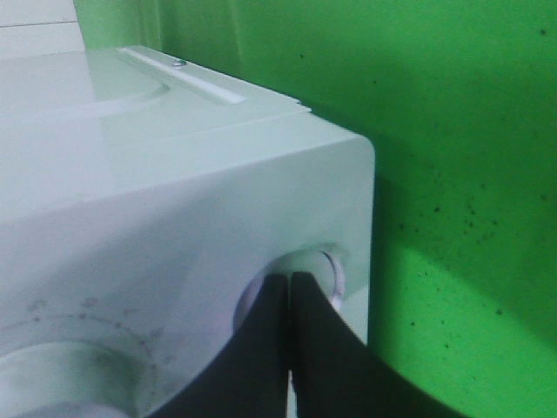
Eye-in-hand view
Say which is more distant from the camera: point (321, 326) or point (389, 327). Answer in a sentence. That's point (389, 327).
distance from camera to point (225, 36)? Tell me briefly. Estimated at 21.8 cm.
Could you tell me how far apart point (37, 161) and point (528, 269) really are? Tell me briefly. 11.6 cm
Camera-to-point (528, 269) range? Tell me briefly. 10.2 cm from the camera.
What's the distance to point (37, 161) from the camera position? Answer in a sentence. Point (37, 161) sits about 10.1 cm away.
